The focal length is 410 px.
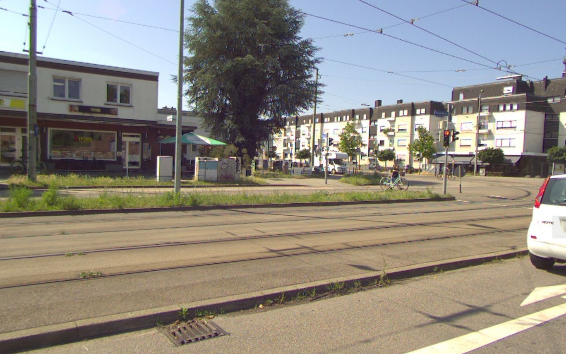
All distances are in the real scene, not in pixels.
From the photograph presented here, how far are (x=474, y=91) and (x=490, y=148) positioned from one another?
49.2 feet

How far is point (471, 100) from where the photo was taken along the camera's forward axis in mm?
73383

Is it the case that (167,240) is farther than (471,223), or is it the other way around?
(471,223)

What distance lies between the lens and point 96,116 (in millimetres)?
25308

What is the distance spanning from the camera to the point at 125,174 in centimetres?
2397

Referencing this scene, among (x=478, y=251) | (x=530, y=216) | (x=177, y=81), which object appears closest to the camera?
(x=530, y=216)

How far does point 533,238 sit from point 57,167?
22480 mm

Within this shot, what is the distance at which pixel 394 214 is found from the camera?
39.5ft

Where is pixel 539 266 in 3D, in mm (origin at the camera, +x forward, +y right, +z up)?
(7002, 4067, -1377)

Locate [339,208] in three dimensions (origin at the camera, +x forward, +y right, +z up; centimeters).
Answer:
(1302, 171, -93)

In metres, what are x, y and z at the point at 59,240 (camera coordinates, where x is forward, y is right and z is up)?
(6.58, -3.80, -1.04)

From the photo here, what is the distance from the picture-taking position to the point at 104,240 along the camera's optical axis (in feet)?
22.3

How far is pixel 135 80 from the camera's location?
27.0 metres

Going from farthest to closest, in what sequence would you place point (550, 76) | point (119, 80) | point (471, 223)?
1. point (550, 76)
2. point (119, 80)
3. point (471, 223)

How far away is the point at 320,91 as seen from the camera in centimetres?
4325

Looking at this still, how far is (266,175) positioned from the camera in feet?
97.4

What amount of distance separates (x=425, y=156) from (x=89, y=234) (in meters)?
76.1

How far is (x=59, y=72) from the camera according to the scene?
24.1 m

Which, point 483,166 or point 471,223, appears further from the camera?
point 483,166

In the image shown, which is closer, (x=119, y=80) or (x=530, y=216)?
(x=530, y=216)

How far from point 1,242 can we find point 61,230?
132cm

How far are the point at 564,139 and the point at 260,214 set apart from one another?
76594mm

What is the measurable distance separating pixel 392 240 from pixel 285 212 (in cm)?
401
